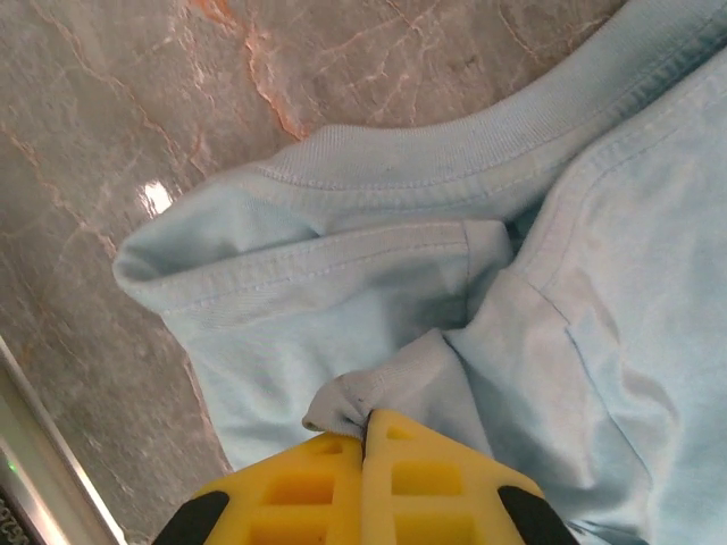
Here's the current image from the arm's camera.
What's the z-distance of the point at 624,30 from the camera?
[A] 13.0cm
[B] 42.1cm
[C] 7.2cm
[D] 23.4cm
[A]
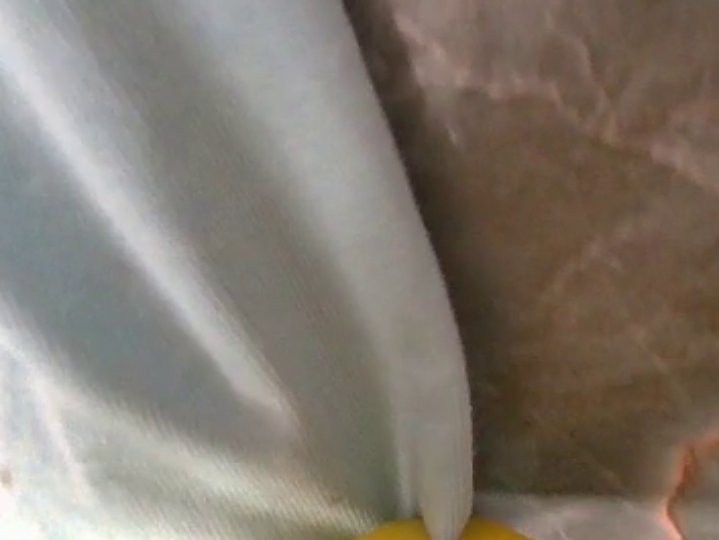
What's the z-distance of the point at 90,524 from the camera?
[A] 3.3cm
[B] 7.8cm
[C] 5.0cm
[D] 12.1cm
[D]
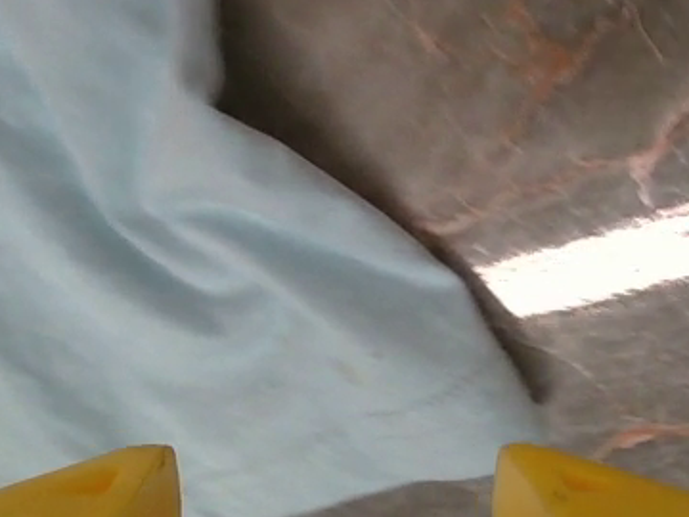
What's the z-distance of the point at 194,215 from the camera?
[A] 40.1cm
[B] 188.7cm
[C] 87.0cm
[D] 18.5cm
[D]
